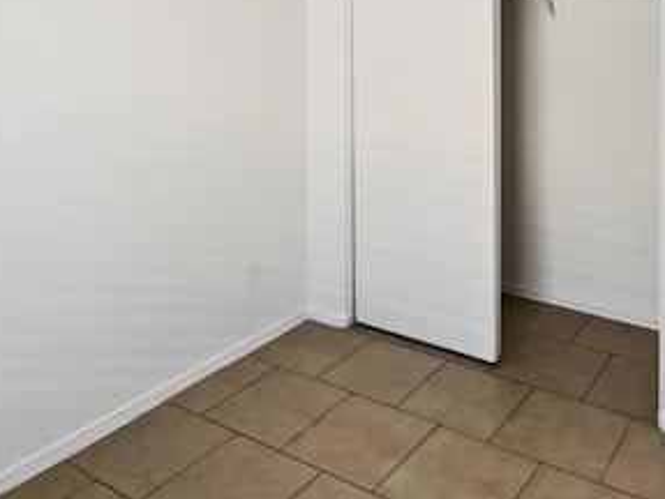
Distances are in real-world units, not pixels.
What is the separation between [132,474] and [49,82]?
1.33 m

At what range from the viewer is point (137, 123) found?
282 centimetres

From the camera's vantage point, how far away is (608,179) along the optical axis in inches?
135

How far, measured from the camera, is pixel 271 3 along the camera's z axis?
3.23 metres

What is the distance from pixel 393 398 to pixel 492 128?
1169 millimetres

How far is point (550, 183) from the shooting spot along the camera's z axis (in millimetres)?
3641

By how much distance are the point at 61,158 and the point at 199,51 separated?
0.70 m

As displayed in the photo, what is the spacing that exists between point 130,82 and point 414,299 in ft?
5.02

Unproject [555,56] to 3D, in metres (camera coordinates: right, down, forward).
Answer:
(1.12, -0.97, 3.45)

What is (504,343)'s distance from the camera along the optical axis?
3392 millimetres

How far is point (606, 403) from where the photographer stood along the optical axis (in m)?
2.81

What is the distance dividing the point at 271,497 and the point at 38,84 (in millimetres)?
1520

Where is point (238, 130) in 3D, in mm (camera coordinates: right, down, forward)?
(-382, -519, 3197)

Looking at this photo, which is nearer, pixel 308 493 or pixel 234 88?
pixel 308 493

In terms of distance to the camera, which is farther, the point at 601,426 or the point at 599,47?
the point at 599,47

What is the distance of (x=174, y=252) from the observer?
304 cm

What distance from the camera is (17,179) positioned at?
99.1 inches

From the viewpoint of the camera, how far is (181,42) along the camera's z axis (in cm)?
290

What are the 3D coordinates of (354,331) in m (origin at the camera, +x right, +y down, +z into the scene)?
(0.13, 0.38, 3.60)

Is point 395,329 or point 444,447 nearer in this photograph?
point 444,447

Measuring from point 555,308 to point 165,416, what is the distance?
194 centimetres
